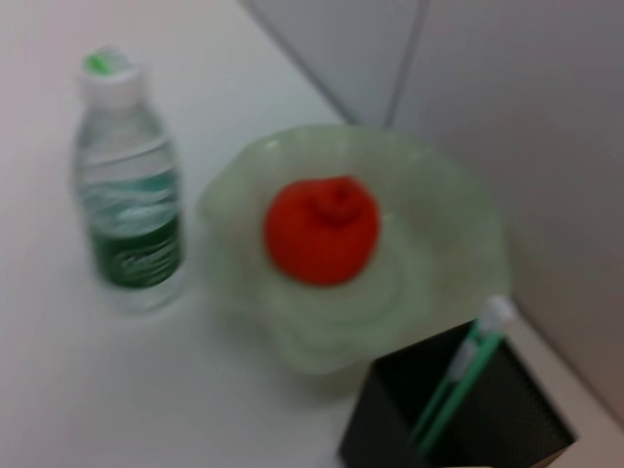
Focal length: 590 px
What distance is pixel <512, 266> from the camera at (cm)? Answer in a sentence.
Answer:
From the lens, pixel <512, 266> is about 44.4 cm away.
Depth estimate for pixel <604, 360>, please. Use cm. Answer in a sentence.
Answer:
Pixel <604, 360> lies at roughly 39.9 cm from the camera.
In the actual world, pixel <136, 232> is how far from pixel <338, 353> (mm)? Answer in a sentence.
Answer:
The real-world distance between pixel <136, 232> and pixel <338, 353> is approximately 156 mm.
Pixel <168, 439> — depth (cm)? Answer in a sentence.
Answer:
Pixel <168, 439> lies at roughly 35.2 cm from the camera.
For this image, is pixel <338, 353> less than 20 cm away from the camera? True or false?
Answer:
false
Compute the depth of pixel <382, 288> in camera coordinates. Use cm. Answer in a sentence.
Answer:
From the lens, pixel <382, 288> is about 43.5 cm away.
